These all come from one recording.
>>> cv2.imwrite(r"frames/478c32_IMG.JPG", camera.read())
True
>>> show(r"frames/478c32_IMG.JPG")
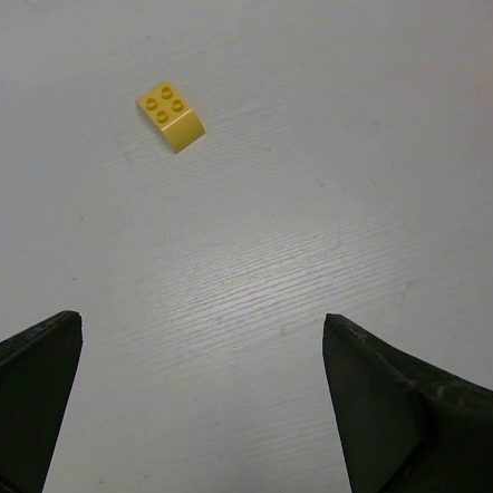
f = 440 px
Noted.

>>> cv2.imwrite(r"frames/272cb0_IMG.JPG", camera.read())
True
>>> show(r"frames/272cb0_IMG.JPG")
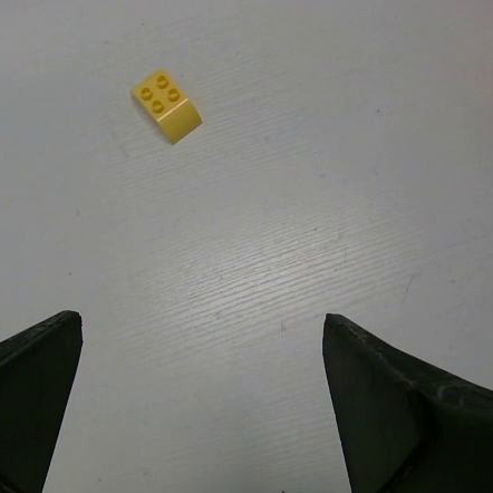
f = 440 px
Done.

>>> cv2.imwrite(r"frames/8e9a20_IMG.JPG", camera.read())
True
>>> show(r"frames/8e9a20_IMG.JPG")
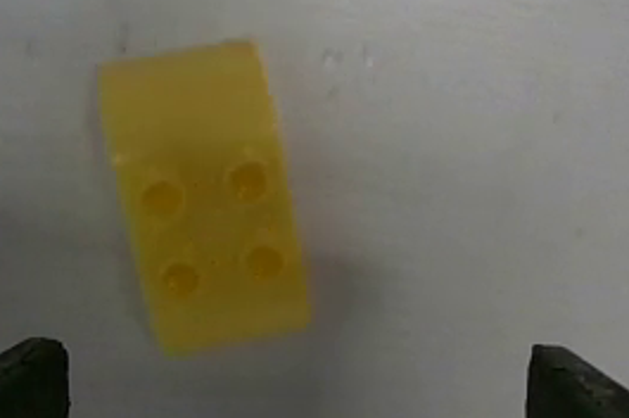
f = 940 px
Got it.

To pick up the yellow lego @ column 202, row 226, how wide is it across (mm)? 31 millimeters
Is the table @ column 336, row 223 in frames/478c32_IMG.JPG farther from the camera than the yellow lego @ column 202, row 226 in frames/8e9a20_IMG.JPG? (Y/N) Y
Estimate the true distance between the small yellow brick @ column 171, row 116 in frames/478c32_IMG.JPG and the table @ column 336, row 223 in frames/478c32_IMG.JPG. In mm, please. 161 millimeters
